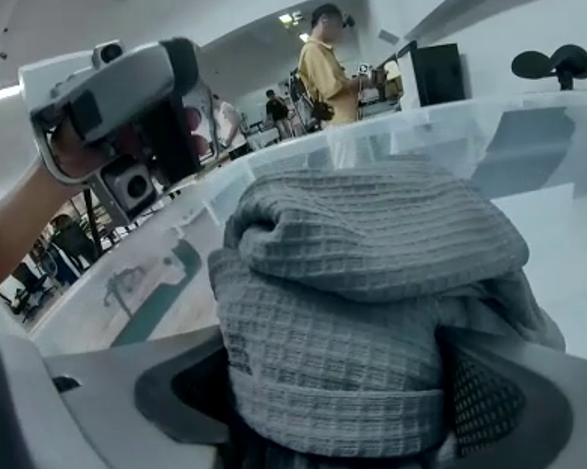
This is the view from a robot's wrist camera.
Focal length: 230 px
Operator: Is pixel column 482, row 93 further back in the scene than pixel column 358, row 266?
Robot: Yes
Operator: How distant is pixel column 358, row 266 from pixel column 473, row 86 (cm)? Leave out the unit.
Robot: 171.8
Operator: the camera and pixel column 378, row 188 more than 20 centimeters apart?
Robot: No
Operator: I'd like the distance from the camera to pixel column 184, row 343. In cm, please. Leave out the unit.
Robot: 7.8
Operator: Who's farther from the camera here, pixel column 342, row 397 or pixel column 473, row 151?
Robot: pixel column 473, row 151
